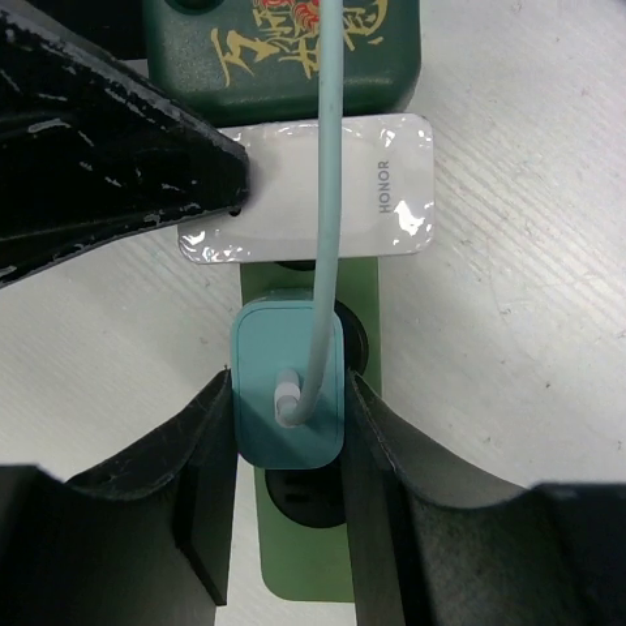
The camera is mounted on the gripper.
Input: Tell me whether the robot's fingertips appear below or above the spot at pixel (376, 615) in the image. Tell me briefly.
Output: The robot's fingertips appear above the spot at pixel (376, 615) in the image.
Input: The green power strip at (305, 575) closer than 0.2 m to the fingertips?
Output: Yes.
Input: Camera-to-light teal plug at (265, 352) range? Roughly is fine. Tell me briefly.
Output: 0.12 m.
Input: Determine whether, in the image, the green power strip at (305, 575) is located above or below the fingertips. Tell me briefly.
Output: The green power strip at (305, 575) appears below the fingertips in the image.
